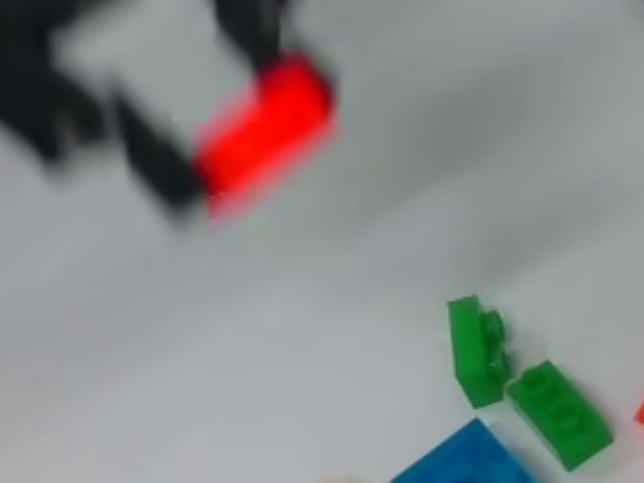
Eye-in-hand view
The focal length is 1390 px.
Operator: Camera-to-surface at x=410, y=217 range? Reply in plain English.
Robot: The camera sees the surface at x=410, y=217 at a depth of 488 mm.
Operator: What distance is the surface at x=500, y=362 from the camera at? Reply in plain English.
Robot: From the viewpoint of this photo, the surface at x=500, y=362 is 409 mm away.
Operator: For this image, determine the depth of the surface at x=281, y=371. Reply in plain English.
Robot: Along the camera's viewing axis, the surface at x=281, y=371 is 463 mm out.
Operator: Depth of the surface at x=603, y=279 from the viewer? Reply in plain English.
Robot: In this image, the depth of the surface at x=603, y=279 is roughly 426 mm.
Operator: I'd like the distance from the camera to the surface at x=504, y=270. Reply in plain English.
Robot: The camera is separated from the surface at x=504, y=270 by 449 mm.
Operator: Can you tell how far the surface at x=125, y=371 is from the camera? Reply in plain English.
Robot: From where the picture was taken, the surface at x=125, y=371 is about 501 mm away.
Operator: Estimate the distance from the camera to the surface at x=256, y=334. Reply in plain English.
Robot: From where the picture was taken, the surface at x=256, y=334 is about 483 mm away.
